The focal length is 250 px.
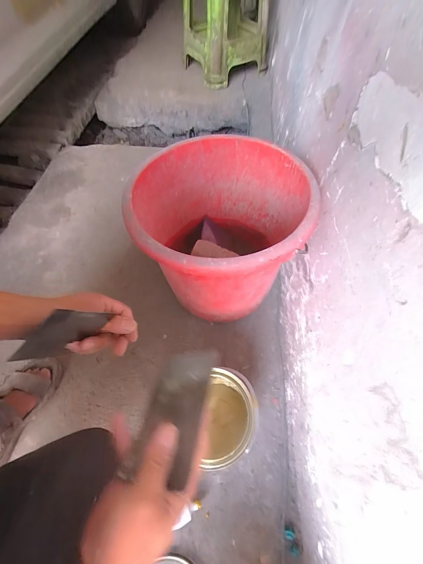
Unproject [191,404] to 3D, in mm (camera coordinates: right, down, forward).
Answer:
(-22, 133, 275)

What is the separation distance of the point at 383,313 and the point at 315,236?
10.35 inches

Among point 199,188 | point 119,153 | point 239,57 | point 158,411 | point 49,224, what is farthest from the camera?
point 239,57

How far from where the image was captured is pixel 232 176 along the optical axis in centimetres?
65.3

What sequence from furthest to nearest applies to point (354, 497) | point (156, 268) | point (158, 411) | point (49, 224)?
point (49, 224)
point (156, 268)
point (354, 497)
point (158, 411)

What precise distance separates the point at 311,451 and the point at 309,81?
2.876 feet

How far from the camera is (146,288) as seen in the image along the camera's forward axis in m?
0.784

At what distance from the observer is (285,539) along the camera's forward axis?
460mm

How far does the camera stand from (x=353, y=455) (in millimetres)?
328

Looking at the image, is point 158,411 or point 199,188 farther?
point 199,188

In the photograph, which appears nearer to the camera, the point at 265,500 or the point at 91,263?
the point at 265,500

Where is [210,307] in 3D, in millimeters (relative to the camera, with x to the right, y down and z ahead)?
(-1, 61, 596)

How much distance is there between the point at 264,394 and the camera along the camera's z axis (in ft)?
1.973

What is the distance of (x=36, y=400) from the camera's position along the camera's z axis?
57.4cm

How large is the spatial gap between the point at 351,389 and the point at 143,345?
49.7 centimetres

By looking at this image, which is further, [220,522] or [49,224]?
[49,224]

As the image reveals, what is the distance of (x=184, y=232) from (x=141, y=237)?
34.2 centimetres

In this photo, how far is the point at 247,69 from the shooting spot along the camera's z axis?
1620 mm

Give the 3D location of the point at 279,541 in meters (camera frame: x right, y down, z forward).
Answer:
(0.123, 0.474, 0.460)

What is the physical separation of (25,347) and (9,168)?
4.152ft

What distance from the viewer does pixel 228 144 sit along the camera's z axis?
57.8cm

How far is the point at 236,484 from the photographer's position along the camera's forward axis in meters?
0.513

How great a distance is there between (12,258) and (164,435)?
0.932 meters
